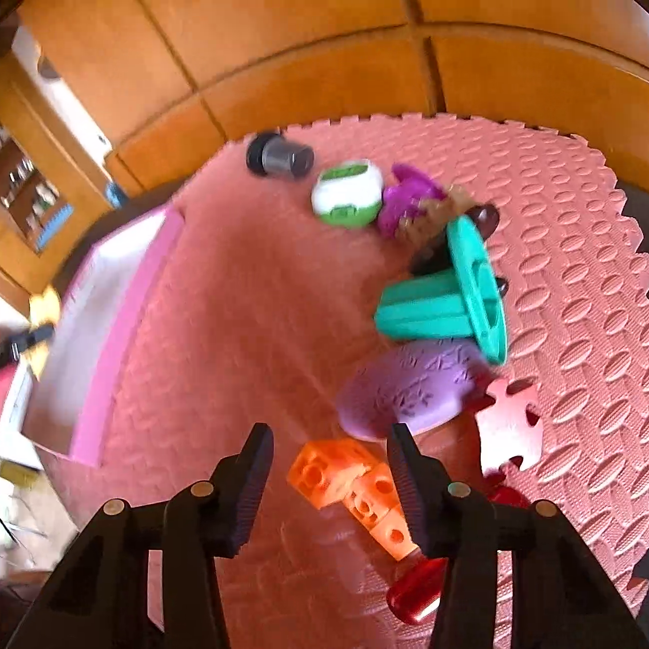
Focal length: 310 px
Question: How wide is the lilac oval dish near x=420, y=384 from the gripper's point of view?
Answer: 4.0 centimeters

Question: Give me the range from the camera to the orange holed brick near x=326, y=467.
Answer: 11.4 centimeters

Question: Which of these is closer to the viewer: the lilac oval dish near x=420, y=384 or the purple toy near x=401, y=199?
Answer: The lilac oval dish

